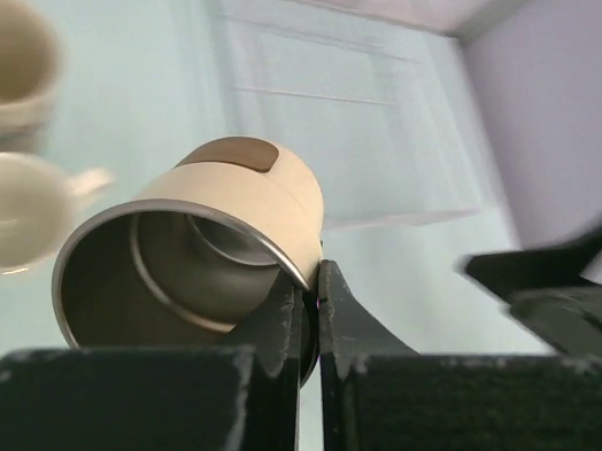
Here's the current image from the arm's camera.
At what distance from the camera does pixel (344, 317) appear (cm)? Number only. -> 9.5
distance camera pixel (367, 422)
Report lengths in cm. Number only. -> 3.1
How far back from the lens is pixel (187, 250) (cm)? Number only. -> 17.6
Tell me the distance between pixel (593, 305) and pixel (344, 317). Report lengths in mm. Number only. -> 188
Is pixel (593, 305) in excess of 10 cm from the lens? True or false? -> true
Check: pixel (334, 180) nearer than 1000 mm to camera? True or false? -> true
